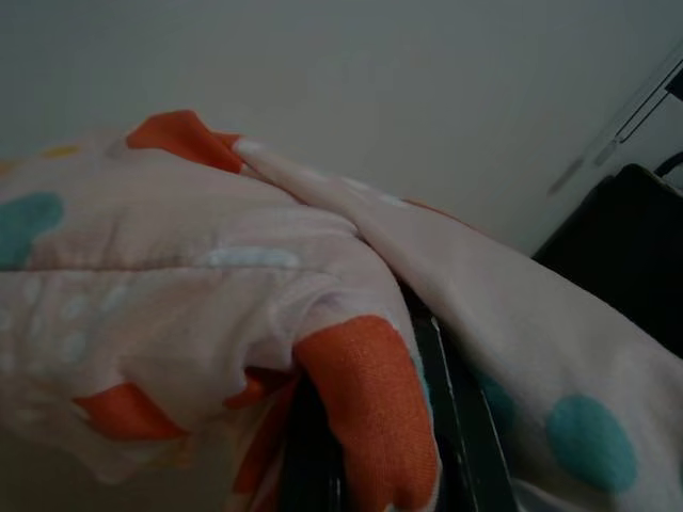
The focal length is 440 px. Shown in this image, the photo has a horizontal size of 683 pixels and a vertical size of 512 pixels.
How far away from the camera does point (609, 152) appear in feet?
2.735

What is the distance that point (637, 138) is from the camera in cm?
82.6

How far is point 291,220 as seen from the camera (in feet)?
0.287

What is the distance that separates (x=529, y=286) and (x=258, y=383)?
59mm

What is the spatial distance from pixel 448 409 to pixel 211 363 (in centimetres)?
3.7

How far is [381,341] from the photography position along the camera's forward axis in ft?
0.203

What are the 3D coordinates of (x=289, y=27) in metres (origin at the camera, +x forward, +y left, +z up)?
(0.417, 0.053, 0.220)

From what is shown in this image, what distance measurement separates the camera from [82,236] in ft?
0.277

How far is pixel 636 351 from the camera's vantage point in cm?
8.1

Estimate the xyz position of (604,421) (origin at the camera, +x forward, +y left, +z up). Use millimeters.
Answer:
(71, -43, -27)

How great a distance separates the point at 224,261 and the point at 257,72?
40.8cm

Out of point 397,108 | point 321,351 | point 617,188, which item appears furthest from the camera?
point 617,188

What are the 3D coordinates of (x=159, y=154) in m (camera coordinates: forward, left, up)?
(0.115, 0.049, 0.027)

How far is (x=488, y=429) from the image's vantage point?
65 millimetres

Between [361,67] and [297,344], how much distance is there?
18.32 inches

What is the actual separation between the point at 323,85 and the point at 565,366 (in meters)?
0.447

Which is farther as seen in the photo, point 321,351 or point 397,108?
point 397,108

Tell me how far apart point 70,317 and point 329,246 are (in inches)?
1.88

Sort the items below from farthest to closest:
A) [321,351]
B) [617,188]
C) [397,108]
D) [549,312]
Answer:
[617,188]
[397,108]
[549,312]
[321,351]

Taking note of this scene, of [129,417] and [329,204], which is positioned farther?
[329,204]

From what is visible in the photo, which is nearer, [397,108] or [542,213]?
[397,108]

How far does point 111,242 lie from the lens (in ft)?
0.269

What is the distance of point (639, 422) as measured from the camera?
7.2 cm
